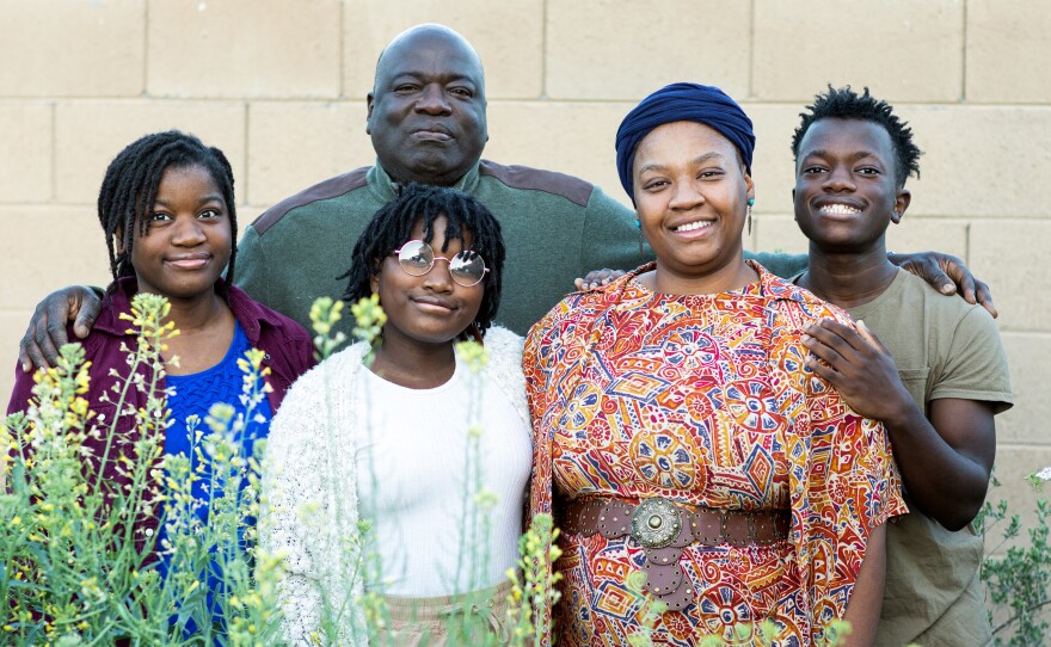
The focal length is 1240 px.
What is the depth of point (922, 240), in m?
5.227
